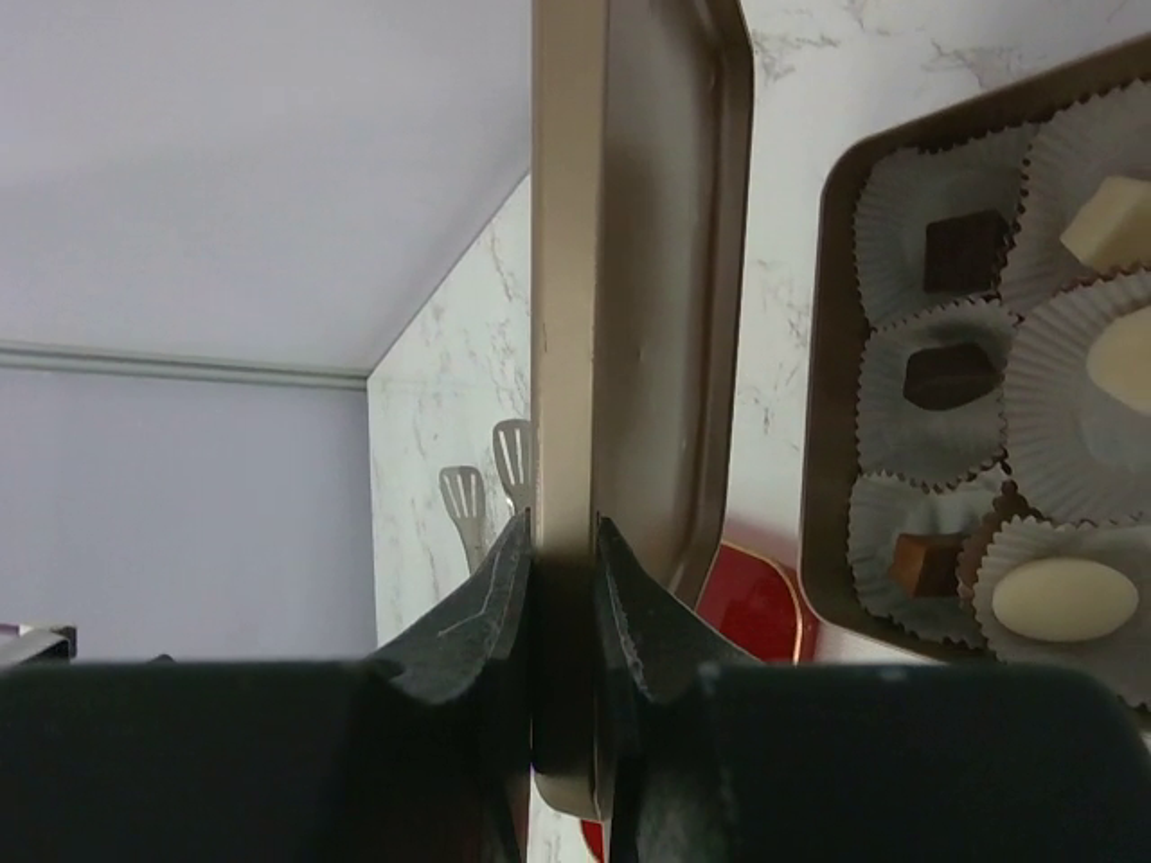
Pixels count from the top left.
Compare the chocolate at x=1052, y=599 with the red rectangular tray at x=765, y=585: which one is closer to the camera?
the chocolate
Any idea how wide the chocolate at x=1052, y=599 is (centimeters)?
approx. 2.8 cm
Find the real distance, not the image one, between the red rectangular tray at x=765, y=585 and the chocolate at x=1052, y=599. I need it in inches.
approx. 6.0 in
